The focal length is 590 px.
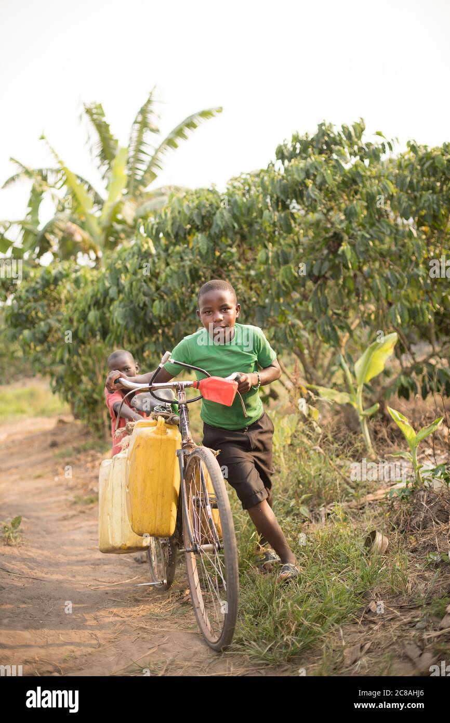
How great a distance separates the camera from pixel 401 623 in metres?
2.63

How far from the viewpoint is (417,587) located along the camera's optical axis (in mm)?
2902

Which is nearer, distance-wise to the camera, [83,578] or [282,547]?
[282,547]

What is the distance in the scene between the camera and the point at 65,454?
27.5 ft

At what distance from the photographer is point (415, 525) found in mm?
3551

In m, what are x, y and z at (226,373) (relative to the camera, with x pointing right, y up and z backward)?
(0.01, -0.06, -3.11)

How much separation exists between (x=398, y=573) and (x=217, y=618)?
93 centimetres

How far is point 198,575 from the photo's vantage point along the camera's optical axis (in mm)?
3264

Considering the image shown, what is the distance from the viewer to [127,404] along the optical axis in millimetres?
4129

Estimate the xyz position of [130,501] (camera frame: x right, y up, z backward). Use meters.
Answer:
(-0.47, -0.70, -2.97)

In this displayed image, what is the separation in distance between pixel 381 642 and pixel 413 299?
3606 mm

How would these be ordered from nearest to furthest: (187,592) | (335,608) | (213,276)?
(335,608)
(187,592)
(213,276)

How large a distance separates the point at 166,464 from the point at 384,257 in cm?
342

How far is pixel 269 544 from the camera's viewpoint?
3.52 metres

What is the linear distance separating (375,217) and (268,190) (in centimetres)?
105

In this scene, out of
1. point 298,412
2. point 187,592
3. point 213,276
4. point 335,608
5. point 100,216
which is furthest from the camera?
point 100,216

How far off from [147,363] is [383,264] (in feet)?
9.01

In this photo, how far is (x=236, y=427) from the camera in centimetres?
316

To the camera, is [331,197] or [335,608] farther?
[331,197]

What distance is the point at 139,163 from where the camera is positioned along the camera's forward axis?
472 inches

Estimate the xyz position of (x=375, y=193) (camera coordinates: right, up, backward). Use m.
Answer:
(1.31, 1.47, -5.16)

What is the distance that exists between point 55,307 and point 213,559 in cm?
674

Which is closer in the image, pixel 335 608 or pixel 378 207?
pixel 335 608
